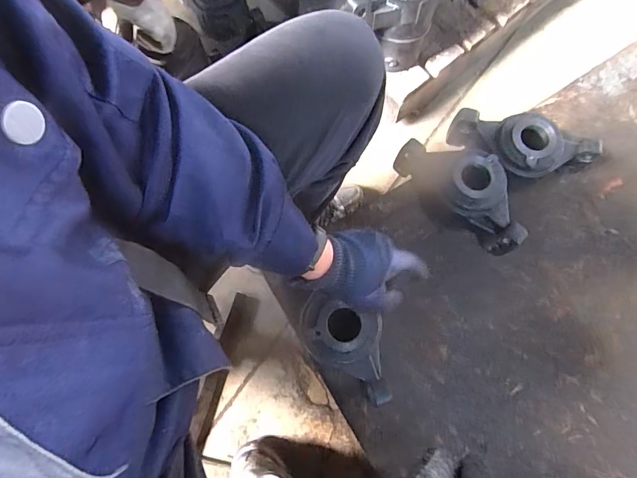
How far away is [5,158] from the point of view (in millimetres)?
147

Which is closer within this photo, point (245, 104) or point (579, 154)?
point (245, 104)

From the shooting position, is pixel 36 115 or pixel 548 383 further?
pixel 548 383

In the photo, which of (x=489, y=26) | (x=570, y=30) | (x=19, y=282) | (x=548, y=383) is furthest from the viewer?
(x=570, y=30)

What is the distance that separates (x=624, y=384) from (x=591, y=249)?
0.217 m

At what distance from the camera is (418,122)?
883 mm

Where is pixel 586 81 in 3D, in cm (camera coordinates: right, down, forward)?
(52.8, -31.1, 78.4)

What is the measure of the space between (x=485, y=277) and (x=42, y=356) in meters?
0.635

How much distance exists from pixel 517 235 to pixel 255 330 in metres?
0.486

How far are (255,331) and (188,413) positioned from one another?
1.478 feet

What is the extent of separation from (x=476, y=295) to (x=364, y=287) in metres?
0.319

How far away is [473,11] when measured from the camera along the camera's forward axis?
2.726ft

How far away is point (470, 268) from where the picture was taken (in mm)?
659

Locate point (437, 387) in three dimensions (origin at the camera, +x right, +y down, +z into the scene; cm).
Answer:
(18.3, 22.9, 61.4)

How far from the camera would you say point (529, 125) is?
62.9cm

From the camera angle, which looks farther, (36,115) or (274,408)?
(274,408)

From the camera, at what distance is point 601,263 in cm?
67.5

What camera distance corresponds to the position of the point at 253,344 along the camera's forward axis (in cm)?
75.2

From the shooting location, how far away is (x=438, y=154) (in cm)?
64.6

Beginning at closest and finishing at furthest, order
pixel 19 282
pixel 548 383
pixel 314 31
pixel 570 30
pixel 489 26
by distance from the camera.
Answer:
pixel 19 282 → pixel 314 31 → pixel 548 383 → pixel 489 26 → pixel 570 30

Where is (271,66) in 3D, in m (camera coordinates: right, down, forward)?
(-0.039, -0.144, 0.332)

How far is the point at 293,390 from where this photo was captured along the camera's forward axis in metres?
0.720

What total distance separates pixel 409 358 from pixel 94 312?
537mm
